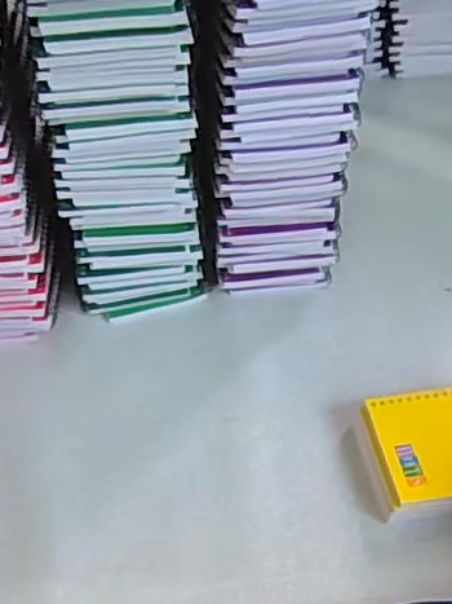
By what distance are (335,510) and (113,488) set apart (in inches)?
5.78

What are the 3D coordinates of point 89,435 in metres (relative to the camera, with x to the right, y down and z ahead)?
(-0.096, 0.094, 0.508)

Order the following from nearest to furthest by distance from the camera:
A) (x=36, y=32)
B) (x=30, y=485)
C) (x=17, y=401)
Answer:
(x=36, y=32) < (x=30, y=485) < (x=17, y=401)

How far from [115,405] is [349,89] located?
0.877ft

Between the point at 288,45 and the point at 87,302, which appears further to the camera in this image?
the point at 87,302

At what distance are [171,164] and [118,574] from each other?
0.263m

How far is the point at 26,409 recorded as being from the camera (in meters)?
0.523

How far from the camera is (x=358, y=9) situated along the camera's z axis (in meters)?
0.448

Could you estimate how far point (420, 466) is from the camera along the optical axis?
18.04 inches

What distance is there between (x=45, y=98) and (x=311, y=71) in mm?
165

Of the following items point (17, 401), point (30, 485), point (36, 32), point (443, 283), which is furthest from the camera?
point (443, 283)

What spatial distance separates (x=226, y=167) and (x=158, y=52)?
0.333 ft

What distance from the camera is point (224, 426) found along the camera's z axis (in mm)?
509

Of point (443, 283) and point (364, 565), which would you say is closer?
point (364, 565)

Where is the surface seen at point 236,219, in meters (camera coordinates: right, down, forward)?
(0.008, -0.060, 0.547)

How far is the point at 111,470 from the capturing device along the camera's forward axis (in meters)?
0.488

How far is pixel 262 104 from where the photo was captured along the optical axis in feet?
1.567

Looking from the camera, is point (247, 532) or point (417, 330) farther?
point (417, 330)

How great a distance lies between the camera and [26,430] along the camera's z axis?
1.674ft

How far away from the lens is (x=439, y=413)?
1.595ft

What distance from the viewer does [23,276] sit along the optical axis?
52.2 cm

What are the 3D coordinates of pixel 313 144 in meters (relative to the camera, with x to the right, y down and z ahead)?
(0.059, -0.106, 0.504)

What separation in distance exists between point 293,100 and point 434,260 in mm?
215
